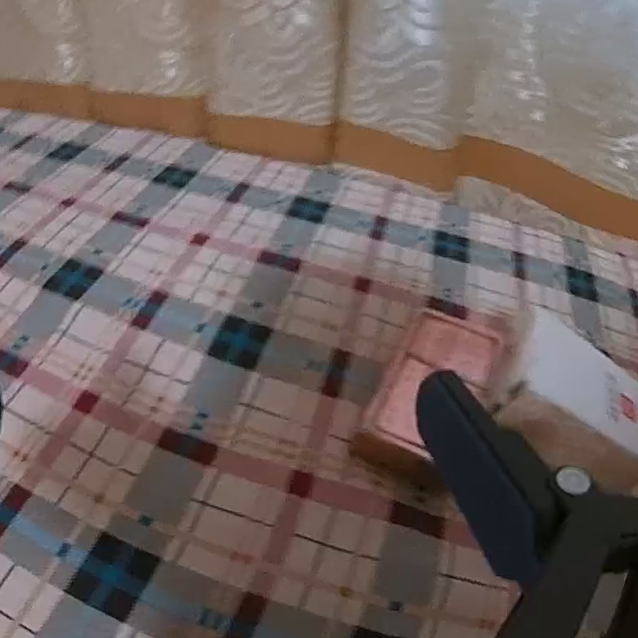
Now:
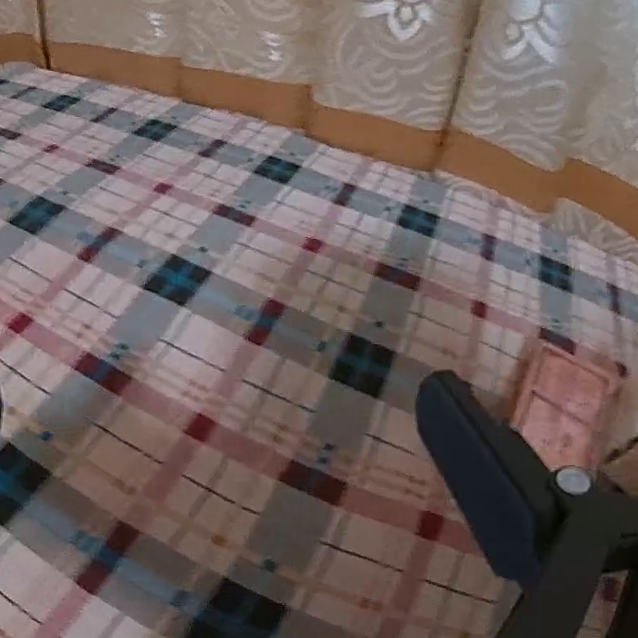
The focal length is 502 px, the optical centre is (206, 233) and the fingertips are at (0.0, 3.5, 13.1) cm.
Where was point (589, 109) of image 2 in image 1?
[477, 85]
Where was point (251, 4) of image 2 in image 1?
[144, 26]
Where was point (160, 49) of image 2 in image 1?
[70, 77]
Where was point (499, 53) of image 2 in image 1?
[371, 43]
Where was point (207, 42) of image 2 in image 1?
[110, 66]
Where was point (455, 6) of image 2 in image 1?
[328, 4]
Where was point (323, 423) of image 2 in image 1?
[200, 394]
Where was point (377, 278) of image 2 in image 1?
[260, 263]
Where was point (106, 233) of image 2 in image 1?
[14, 245]
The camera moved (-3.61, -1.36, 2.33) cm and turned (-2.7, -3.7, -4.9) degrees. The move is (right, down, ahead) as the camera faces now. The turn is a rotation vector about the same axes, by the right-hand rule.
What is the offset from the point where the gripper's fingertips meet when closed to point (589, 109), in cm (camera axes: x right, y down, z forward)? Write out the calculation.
In image 1: (477, 85)
Lens distortion: too large to triangulate
Depth ≈ 22.7 cm
Right of the camera ≈ 22.7 cm
Down from the camera ≈ -7.4 cm
Offset = (right, down, depth) − fingertips = (22.7, -7.4, 22.7) − (0.0, 3.5, 13.1) = (22.7, -10.9, 9.6) cm
Between the fingers? no
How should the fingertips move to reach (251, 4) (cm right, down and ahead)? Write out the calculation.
In image 1: (144, 26)
Lens distortion: too large to triangulate
Depth ≈ 28.6 cm
Right of the camera ≈ 2.7 cm
Down from the camera ≈ -14.1 cm
Offset = (right, down, depth) − fingertips = (2.7, -14.1, 28.6) − (0.0, 3.5, 13.1) = (2.7, -17.6, 15.5) cm
Between the fingers? no
